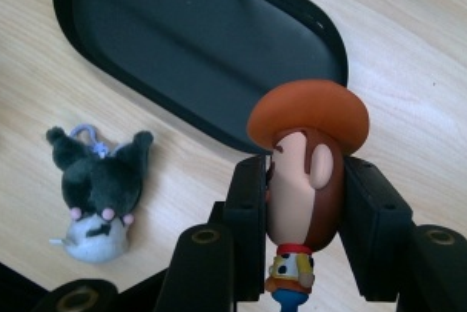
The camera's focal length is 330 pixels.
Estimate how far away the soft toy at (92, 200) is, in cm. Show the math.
True span ≈ 11.2 cm
Edges: (86, 260), (99, 142)
Apparent span = √((99 - 86)² + (260 - 142)²) = 119 px
Depth = focal length · true span / apparent span = 330 · 11.2 / 119 = 31.1 cm
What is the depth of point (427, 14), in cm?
32.9
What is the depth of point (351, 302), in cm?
34.2
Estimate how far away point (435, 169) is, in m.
0.335
